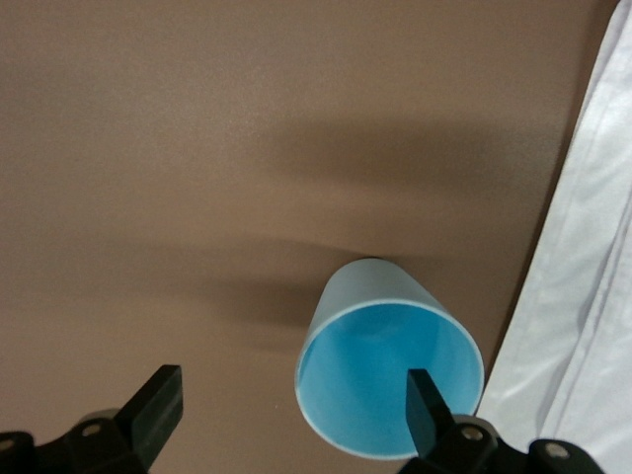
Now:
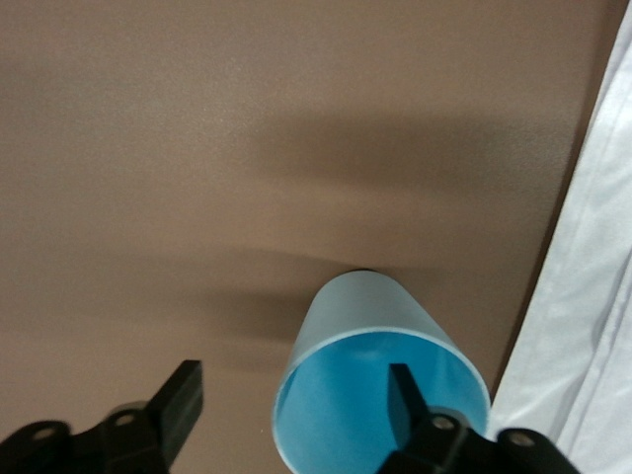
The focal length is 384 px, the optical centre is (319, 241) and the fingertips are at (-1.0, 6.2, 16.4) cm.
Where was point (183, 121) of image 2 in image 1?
[212, 122]
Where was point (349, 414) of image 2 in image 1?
[362, 386]
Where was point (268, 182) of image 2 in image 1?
[287, 178]
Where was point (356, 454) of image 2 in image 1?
[371, 420]
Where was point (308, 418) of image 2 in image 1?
[326, 388]
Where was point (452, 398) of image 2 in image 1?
[450, 371]
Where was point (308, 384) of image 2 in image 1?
[325, 358]
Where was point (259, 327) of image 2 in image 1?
[275, 309]
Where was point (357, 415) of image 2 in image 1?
[370, 387]
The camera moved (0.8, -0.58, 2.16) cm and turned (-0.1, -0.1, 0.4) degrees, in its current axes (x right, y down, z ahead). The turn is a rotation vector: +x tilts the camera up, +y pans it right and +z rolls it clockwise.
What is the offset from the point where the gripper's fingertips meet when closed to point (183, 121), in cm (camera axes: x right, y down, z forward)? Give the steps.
Match in image 1: (212, 122)
Lens distortion: small
Without the rotation = (212, 122) rotated by (0.1, 0.1, -0.4) degrees = (212, 122)
Disparity in x = 212 − 183 = 29 px
Pixels from centre = 212 − 319 = -107 px
Depth = (focal length × move right − pixels from centre × move ahead) ÷ disparity = (384 × 0.8 − (-107) × 2.16) ÷ 29 = (307.2 − (-231.12)) ÷ 29 = 538.32 ÷ 29 = 18.6 cm
Right of the camera = (x − centre x) × depth ÷ focal length = (183 − 319) × 18.6 ÷ 384 = -6.6 cm
Down from the camera = (y − centre y) × depth ÷ focal length = (121 − 241) × 18.6 ÷ 384 = -5.8 cm
Offset = (right, down, depth) − fingertips = (-6.6, -5.8, 18.6) − (-1.0, 6.2, 16.4) = (-5.6, -12.0, 2.2) cm
If I closed now, would that point be between the fingertips? no
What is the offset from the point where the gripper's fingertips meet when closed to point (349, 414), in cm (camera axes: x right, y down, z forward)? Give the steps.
Match in image 1: (362, 386)
Lens distortion: small
Without the rotation = (362, 386) rotated by (0.1, 0.1, -0.4) degrees = (364, 385)
Disparity in y = 385 − 414 = -29 px
Pixels from centre = 385 − 241 = 144 px
Depth = (focal length × move down − pixels from centre × move ahead) ÷ disparity = (384 × (-0.58) − 144 × 2.16) ÷ (-29) = (-222.72 − 311.04) ÷ (-29) = -533.76 ÷ (-29) = 18.4 cm
Right of the camera = (x − centre x) × depth ÷ focal length = (349 − 319) × 18.4 ÷ 384 = 1.4 cm
Down from the camera = (y − centre y) × depth ÷ focal length = (414 − 241) × 18.4 ÷ 384 = 8.3 cm
Offset = (right, down, depth) − fingertips = (1.4, 8.3, 18.4) − (-1.0, 6.2, 16.4) = (2.4, 2.1, 2.0) cm
If I closed now, would that point be between the fingertips? no
